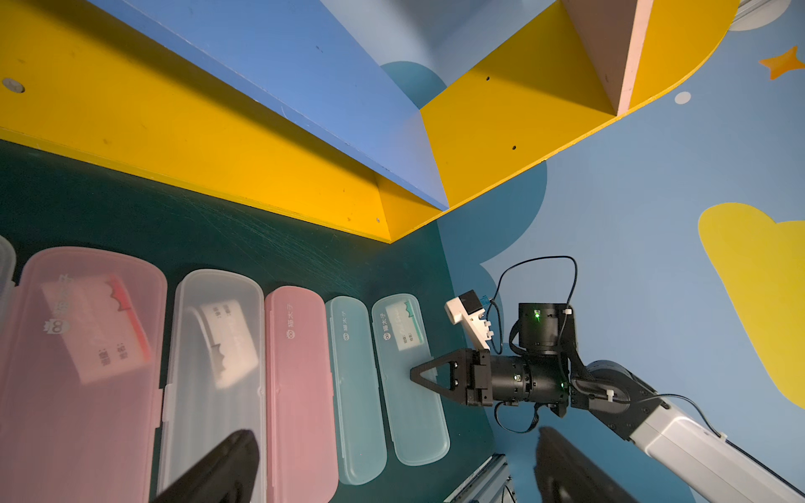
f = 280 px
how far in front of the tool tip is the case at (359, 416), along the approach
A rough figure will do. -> ~18 centimetres
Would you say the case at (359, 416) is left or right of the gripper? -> left
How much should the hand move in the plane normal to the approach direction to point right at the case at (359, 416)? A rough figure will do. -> left by 5 centimetres and down by 22 centimetres
